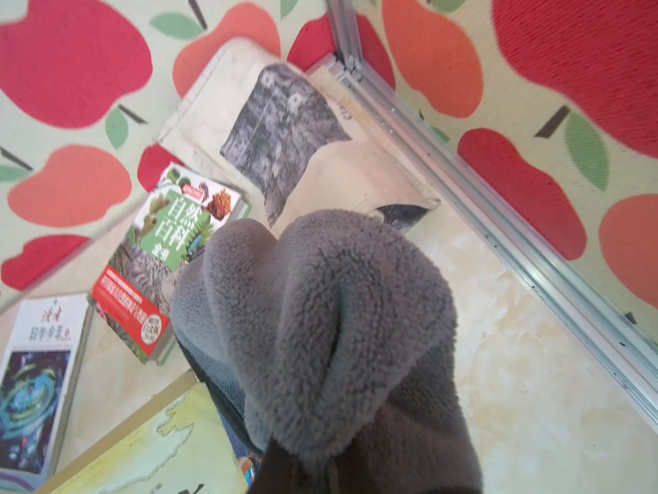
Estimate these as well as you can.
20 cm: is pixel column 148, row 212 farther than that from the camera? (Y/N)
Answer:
Y
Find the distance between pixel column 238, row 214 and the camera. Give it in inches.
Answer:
about 15.6 in
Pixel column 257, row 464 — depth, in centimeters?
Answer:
about 28.8 cm
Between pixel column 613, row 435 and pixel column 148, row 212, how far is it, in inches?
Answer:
about 23.7 in
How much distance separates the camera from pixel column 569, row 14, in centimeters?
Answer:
about 22.5 cm
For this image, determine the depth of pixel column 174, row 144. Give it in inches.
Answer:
about 16.8 in
